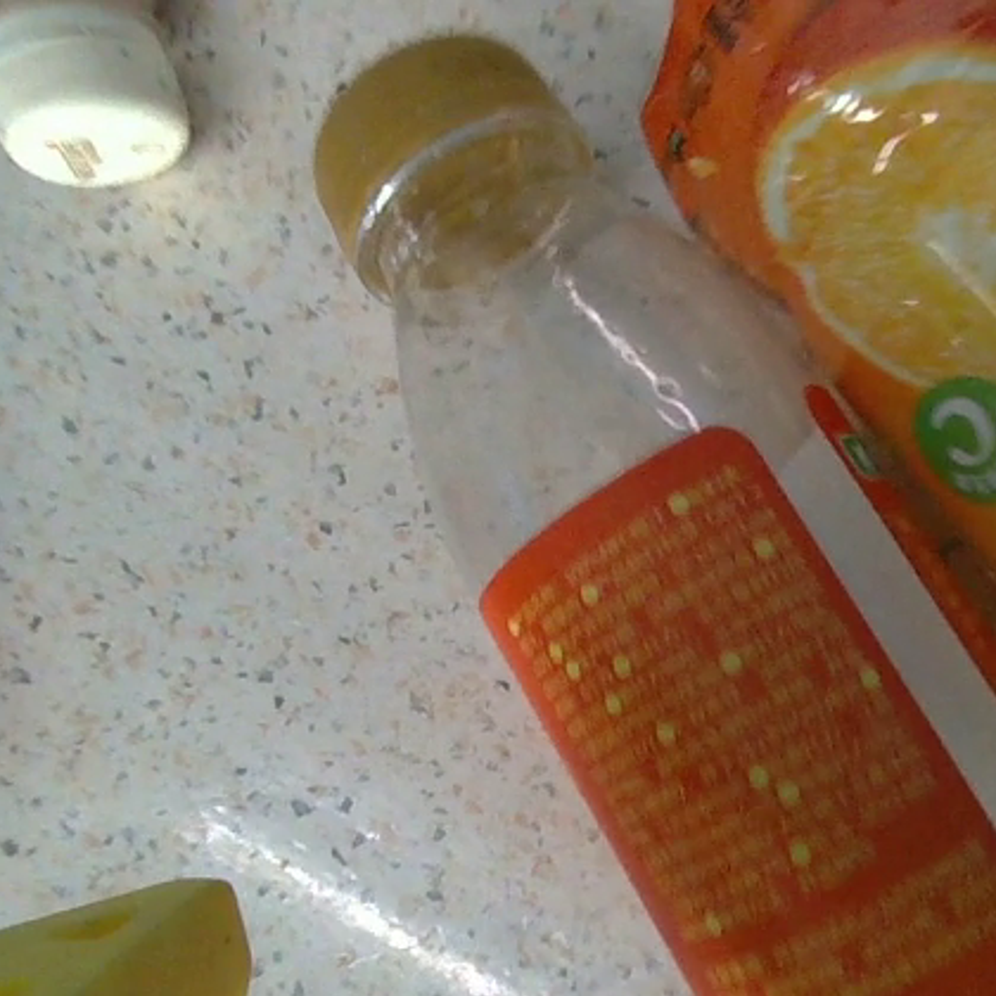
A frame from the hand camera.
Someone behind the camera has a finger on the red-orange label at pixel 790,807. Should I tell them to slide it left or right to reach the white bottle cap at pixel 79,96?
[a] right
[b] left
b
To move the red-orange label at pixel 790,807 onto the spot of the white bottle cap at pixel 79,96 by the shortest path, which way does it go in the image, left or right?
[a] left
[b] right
a
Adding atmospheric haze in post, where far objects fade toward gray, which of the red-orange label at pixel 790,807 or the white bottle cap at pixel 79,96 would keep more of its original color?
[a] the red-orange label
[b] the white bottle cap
a
